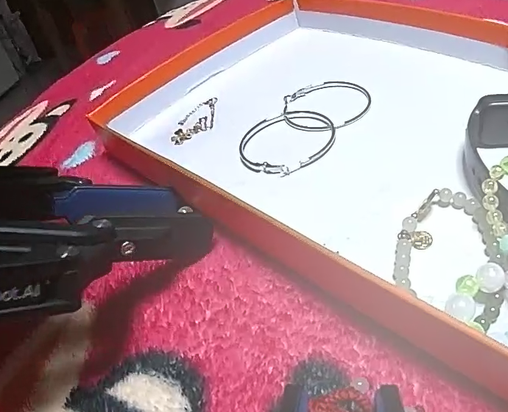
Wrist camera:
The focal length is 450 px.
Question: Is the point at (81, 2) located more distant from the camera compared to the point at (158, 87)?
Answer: yes

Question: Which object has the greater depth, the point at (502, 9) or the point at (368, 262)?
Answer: point at (502, 9)

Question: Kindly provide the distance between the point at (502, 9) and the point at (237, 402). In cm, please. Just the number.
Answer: 36.8

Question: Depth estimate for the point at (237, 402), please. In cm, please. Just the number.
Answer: 13.6

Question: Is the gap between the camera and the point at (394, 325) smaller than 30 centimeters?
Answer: yes

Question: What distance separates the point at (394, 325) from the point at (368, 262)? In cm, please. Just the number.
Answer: 3.4

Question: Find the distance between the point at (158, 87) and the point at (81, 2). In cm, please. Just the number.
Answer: 265.7

